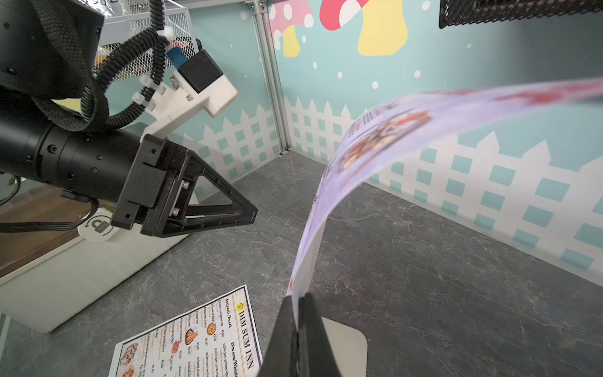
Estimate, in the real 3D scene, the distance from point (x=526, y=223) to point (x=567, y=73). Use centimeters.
Approximately 22.6 cm.
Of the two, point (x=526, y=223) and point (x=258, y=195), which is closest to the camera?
Looks like point (x=526, y=223).
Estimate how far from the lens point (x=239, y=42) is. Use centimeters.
Close to 61.8 cm.
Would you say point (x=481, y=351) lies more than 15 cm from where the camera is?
yes
